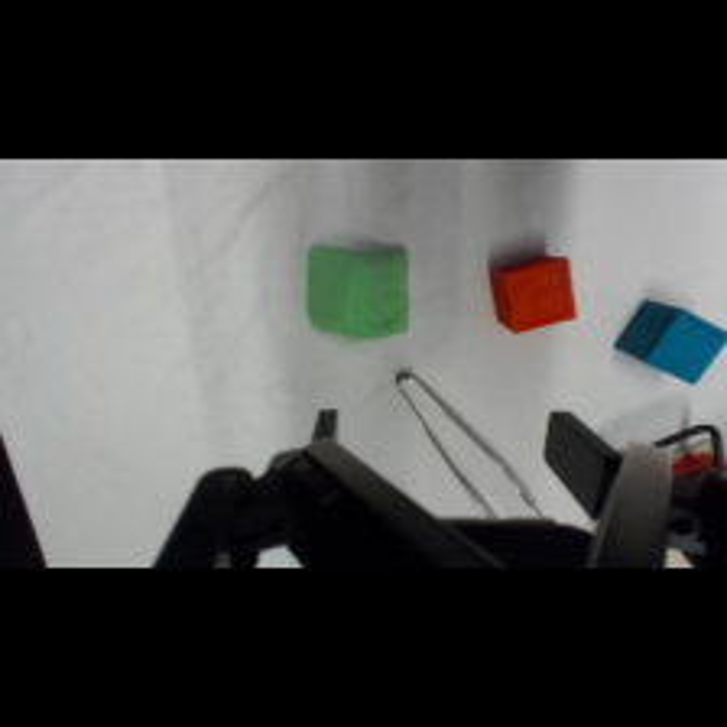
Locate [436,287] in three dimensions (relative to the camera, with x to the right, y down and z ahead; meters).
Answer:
(0.073, -0.083, 0.401)

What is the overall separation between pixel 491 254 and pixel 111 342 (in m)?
0.41

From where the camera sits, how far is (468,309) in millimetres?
408

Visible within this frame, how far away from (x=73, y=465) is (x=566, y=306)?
0.56 metres

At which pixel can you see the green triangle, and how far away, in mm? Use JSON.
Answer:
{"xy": [358, 290], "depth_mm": 356}

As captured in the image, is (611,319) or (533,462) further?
(533,462)

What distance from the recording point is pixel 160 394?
1.426ft

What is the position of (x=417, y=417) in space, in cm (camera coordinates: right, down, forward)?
(5.9, 5.5, 44.3)

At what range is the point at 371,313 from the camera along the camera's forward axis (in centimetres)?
37.1

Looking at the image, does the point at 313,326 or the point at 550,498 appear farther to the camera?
the point at 550,498

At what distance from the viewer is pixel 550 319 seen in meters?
0.36

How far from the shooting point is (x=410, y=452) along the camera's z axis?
45.7 cm

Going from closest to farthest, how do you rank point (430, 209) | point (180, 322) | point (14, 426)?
point (430, 209) → point (180, 322) → point (14, 426)

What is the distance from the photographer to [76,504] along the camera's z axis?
477 mm

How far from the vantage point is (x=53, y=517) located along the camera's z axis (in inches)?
19.01

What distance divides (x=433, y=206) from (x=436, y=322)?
11.4cm

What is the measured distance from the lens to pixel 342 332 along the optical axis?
376mm

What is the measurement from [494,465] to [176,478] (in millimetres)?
377
